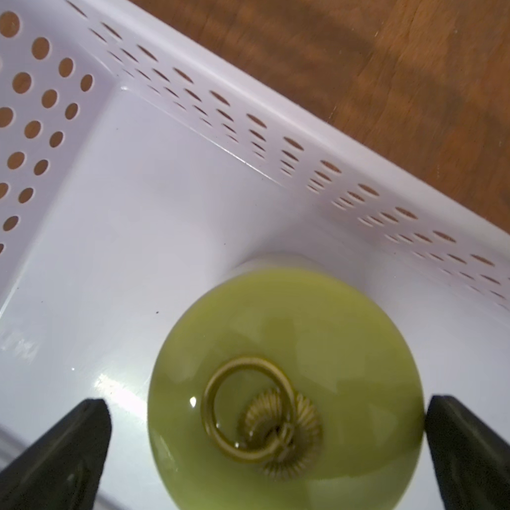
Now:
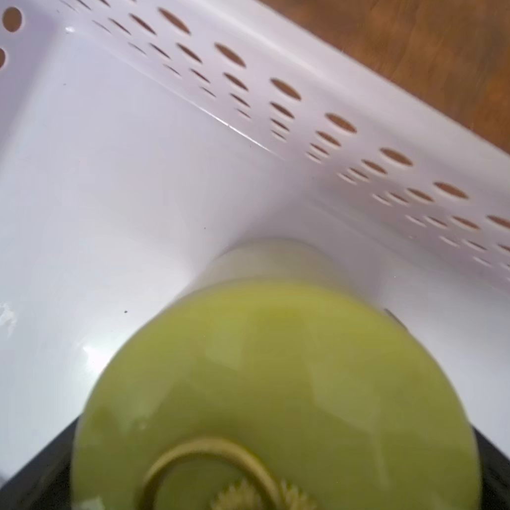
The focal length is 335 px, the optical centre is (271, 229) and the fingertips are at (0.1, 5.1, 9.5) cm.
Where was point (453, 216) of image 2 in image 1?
[414, 233]
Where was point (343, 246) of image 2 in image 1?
[335, 260]
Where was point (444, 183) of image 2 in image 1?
[401, 208]
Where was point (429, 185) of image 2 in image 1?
[393, 209]
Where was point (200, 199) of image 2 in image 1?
[221, 220]
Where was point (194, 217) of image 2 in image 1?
[216, 235]
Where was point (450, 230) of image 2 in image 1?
[416, 245]
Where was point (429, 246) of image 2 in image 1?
[405, 260]
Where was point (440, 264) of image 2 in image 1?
[413, 276]
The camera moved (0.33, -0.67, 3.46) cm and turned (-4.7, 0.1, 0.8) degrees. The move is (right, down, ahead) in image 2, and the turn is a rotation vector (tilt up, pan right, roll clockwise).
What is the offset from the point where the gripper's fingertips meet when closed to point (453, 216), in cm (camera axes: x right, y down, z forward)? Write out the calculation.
Same point in image 1: (414, 233)
Lens distortion: small
With the camera's turn undone = (414, 233) rotated by (4.7, -0.1, -0.8) degrees = (414, 203)
Shift in x = 414 - 453 = -39 px
Pixels from centre = 414 - 271 = 143 px
Depth = (focal length · move right - pixels from centre · move ahead) / shift = (335 · 0.33 - 143 · 3.46) / (-39) = (110.55 - 494.78) / (-39) = -384.23 / (-39) = 9.9 cm
Right of the camera = (x - centre x) · depth / focal length = (453 - 271) · 9.9 / 335 = 5.4 cm
Down from the camera = (y - centre y) · depth / focal length = (216 - 229) · 9.9 / 335 = -0.4 cm
From the fingertips = (right, down, depth) - fingertips = (5.4, -0.4, 9.9) - (0.1, 5.1, 9.5) = (5.3, -5.5, 0.4) cm
Between the fingers? no
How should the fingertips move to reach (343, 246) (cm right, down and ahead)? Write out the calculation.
Same point in image 1: (335, 260)
Lens distortion: small, but non-square pixels can throw off triangulation
Depth ≈ 14.4 cm
Right of the camera = (x - centre x) · depth / focal length = (343 - 271) · 14.4 / 335 = 3.1 cm
Down from the camera = (y - centre y) · depth / focal length = (246 - 229) · 14.4 / 335 = 0.7 cm
From the fingertips = (right, down, depth) - fingertips = (3.1, 0.7, 14.4) - (0.1, 5.1, 9.5) = (3.0, -4.4, 4.9) cm
Between the fingers? no
